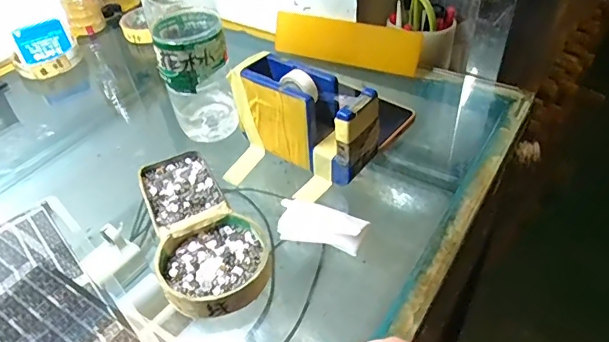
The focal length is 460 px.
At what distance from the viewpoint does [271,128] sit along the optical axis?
426mm

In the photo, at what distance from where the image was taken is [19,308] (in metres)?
0.34

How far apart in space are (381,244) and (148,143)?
42.0cm

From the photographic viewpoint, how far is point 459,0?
1.899 feet

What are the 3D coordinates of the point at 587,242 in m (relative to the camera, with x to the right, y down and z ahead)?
(0.766, 0.193, 1.244)

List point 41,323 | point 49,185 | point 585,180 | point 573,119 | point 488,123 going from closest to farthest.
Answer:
1. point 41,323
2. point 488,123
3. point 49,185
4. point 573,119
5. point 585,180

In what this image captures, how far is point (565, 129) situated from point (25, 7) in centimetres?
107.8

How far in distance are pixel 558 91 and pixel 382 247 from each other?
2.109 ft

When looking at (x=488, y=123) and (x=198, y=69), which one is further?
(x=488, y=123)

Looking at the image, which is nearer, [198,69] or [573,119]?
[198,69]

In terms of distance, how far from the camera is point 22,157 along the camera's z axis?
2.383 feet

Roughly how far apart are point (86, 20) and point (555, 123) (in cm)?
94.7

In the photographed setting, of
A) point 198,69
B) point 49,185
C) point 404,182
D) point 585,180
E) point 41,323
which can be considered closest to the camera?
point 41,323

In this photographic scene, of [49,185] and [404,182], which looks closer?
[404,182]

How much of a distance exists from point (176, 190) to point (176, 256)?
0.07 metres

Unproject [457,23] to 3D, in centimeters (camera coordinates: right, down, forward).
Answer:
(19.5, -18.8, 58.6)

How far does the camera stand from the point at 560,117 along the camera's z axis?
101.2 cm

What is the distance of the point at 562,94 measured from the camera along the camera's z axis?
972 millimetres

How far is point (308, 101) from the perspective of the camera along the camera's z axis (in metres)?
0.38

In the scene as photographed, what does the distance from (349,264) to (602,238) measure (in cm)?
99.7

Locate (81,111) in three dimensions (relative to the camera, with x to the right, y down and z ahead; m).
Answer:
(-0.374, -0.099, 0.773)

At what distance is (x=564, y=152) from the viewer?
1099 mm

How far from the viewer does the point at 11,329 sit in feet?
1.08
